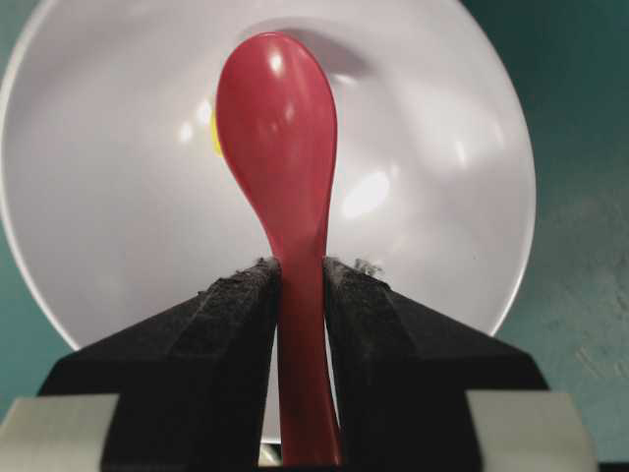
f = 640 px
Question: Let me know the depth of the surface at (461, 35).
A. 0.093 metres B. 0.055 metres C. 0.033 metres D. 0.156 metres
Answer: D. 0.156 metres

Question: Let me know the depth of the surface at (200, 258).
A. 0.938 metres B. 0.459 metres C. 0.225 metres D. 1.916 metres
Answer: C. 0.225 metres

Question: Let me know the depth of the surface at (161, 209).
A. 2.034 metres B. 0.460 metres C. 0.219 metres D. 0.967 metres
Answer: C. 0.219 metres

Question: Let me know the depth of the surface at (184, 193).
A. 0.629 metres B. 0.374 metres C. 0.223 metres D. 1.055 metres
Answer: C. 0.223 metres

